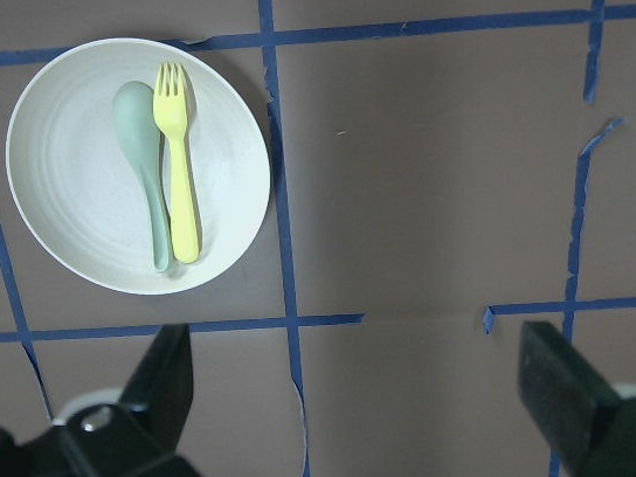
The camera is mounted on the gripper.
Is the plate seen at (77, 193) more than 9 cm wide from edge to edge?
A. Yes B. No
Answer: A.
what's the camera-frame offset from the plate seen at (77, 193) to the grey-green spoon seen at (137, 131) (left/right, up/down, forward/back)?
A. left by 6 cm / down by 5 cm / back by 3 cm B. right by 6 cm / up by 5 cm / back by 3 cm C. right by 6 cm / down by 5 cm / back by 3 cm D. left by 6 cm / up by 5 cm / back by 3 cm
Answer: B.
